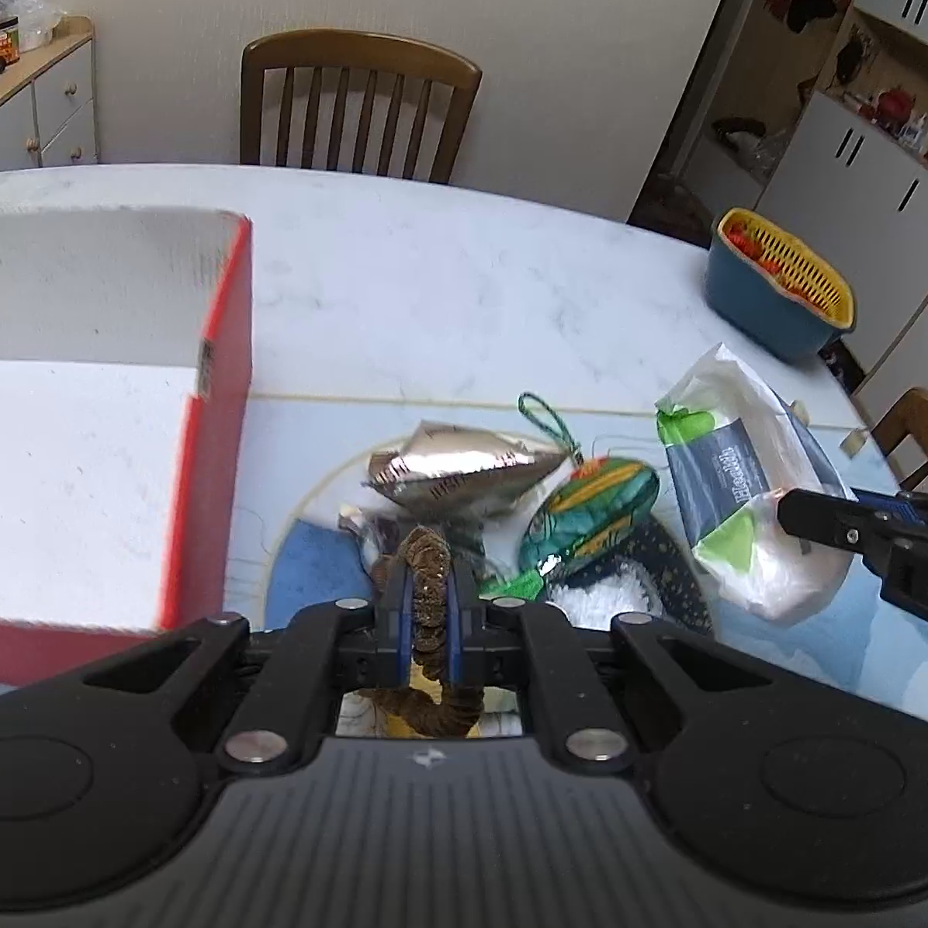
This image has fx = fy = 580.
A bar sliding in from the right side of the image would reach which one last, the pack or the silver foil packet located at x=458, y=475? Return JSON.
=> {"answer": "the silver foil packet"}
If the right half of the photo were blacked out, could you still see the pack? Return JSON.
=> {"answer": "no"}
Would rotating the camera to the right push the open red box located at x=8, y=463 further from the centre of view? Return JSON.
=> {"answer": "yes"}
